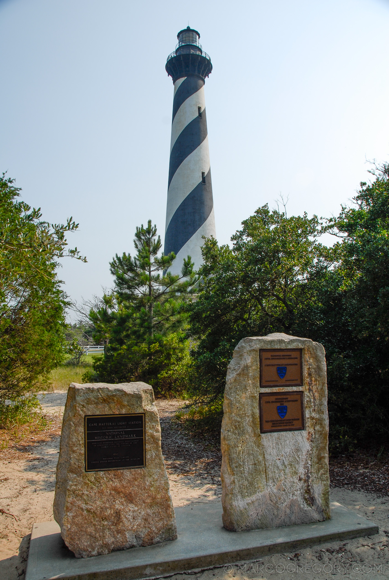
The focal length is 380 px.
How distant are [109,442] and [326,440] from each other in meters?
2.26

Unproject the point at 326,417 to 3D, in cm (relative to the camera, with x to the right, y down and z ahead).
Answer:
(140, 136, 407)

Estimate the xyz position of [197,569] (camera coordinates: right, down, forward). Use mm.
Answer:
(29, 2412, 3303)

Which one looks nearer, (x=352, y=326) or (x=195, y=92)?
(x=352, y=326)

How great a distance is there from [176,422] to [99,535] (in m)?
5.84

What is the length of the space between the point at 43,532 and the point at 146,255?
9614 millimetres

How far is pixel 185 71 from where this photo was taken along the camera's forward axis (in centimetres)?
1934

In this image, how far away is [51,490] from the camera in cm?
521

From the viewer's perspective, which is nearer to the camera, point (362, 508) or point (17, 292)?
point (362, 508)

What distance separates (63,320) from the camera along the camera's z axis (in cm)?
865

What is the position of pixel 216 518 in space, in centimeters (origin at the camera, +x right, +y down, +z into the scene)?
(24, 243, 406)

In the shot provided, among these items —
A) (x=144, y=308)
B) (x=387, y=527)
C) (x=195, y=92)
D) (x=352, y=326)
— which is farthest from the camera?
(x=195, y=92)

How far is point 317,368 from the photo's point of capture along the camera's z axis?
412 centimetres

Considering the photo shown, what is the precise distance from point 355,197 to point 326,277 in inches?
110

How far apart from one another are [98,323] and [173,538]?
9.58 metres

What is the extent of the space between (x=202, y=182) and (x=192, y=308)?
37.0 ft

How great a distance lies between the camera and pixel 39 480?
5562mm

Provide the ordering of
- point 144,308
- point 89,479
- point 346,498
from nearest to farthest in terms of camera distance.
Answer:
point 89,479 → point 346,498 → point 144,308

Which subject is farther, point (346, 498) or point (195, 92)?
point (195, 92)

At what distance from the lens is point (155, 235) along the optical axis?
13141mm

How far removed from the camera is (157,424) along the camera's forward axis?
3.62 meters

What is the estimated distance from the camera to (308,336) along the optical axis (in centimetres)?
675

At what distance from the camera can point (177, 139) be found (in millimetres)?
18359
